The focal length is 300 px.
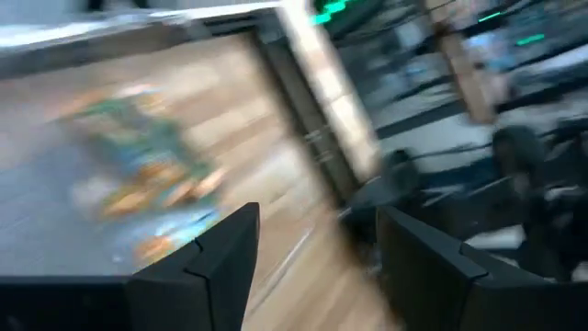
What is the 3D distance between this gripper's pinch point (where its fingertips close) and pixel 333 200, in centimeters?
37.0

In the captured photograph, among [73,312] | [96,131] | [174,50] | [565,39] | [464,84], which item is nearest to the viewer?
[73,312]

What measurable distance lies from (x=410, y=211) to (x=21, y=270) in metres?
0.41

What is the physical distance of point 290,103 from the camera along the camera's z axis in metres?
0.45

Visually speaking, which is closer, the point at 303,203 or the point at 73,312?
the point at 73,312

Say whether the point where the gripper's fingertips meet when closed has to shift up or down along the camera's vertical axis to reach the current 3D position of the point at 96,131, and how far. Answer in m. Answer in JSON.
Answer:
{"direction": "up", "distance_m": 0.052}

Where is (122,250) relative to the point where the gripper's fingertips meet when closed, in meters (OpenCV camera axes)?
(-0.167, 0.055, 0.157)

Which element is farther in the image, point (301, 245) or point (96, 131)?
point (301, 245)

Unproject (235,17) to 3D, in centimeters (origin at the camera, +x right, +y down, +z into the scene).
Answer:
(-8.2, -20.3, 39.9)

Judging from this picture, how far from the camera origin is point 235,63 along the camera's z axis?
39.9 cm

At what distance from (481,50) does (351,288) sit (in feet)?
4.23

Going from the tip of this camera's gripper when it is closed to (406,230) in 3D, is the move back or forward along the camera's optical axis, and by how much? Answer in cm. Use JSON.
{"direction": "back", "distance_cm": 2.6}

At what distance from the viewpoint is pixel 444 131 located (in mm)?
1966

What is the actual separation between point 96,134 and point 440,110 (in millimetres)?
1364

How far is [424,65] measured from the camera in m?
1.91

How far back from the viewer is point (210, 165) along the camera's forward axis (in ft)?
1.13

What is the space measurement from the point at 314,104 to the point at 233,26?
0.17 m

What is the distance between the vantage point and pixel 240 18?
0.41 m

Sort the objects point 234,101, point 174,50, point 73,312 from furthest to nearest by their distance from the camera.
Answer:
point 234,101 → point 174,50 → point 73,312

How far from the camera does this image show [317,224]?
1.437 feet

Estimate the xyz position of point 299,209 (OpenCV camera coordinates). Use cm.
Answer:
(0.4, 5.8, 42.0)

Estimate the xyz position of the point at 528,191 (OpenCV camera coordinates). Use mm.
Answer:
(207, 21, 262)

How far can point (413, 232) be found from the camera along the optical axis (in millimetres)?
81

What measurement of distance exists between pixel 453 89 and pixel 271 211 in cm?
116.8

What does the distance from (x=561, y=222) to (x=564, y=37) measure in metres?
1.86

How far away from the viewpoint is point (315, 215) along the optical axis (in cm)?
44.0

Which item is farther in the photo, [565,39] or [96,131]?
[565,39]
